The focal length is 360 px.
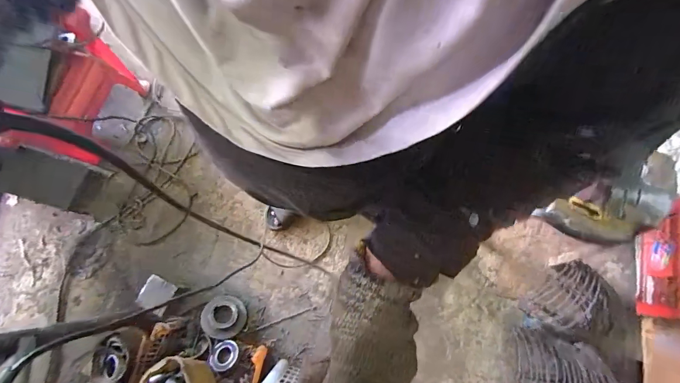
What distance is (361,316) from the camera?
0.279m

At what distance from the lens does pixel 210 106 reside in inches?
9.84

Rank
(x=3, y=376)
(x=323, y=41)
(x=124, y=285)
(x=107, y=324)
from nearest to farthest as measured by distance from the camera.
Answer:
1. (x=323, y=41)
2. (x=3, y=376)
3. (x=107, y=324)
4. (x=124, y=285)

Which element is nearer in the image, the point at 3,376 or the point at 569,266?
the point at 3,376

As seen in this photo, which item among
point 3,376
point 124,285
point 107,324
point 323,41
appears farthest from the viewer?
point 124,285

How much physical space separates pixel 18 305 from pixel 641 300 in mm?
1948

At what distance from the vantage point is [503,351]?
1.176m

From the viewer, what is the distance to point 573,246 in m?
1.166

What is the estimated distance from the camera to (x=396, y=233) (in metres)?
0.304

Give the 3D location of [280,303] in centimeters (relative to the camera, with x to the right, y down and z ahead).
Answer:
(-19.9, 37.6, 121.6)

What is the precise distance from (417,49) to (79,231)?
1.502 metres

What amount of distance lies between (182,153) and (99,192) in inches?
12.72

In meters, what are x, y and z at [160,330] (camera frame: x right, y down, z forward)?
(-0.545, 0.419, 1.098)

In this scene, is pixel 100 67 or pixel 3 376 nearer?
pixel 3 376

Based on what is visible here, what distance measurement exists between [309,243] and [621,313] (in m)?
1.032

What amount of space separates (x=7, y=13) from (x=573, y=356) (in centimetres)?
135.3

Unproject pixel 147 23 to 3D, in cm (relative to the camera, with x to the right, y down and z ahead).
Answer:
(-12.0, -10.5, 22.5)

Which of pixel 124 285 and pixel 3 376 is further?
pixel 124 285

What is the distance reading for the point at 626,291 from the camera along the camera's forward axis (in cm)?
116.9

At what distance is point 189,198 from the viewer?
130.2 cm

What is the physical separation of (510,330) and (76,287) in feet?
4.777

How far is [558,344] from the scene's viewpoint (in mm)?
1071

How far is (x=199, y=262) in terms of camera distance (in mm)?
1275
